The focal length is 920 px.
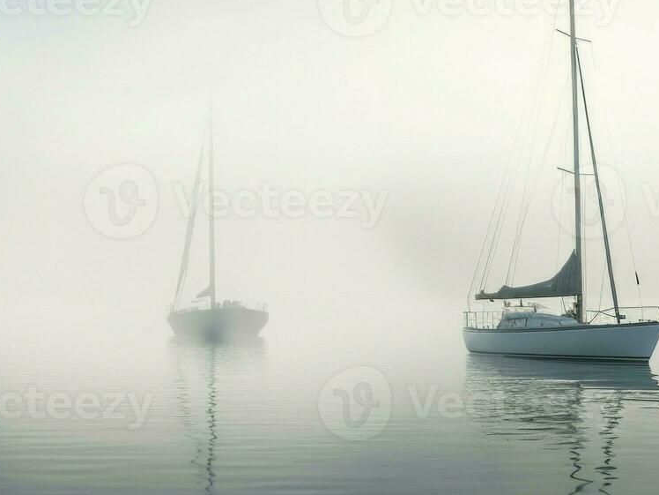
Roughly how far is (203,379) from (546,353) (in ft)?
67.1

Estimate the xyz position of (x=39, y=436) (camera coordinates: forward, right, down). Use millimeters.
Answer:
(29673, -8924, 5856)

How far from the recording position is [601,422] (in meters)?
30.4

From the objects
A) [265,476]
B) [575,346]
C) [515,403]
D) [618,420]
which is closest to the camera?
[265,476]

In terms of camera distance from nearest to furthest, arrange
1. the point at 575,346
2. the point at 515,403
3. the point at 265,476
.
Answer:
the point at 265,476, the point at 515,403, the point at 575,346

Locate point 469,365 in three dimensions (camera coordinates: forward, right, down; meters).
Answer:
(58.63, 9.00, 7.61)

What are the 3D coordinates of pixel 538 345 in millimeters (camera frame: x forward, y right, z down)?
(55288, 12774, 5999)

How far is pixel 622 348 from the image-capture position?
49682 mm

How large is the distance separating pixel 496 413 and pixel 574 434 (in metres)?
5.96

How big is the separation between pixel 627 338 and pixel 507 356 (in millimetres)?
11156

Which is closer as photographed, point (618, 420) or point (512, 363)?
point (618, 420)

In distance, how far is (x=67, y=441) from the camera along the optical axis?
28.3m

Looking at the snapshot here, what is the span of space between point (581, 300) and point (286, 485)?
120 feet

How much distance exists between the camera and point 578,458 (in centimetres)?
2342

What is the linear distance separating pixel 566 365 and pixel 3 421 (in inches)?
1303

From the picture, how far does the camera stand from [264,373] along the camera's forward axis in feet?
175

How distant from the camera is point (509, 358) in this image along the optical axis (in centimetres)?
5970

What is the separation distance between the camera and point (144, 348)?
81.0 m

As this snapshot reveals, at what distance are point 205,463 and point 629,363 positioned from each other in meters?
32.7

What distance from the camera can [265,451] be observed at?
1017 inches

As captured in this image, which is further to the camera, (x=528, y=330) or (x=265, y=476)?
(x=528, y=330)

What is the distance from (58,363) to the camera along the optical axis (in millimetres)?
64255

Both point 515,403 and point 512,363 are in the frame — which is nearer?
point 515,403
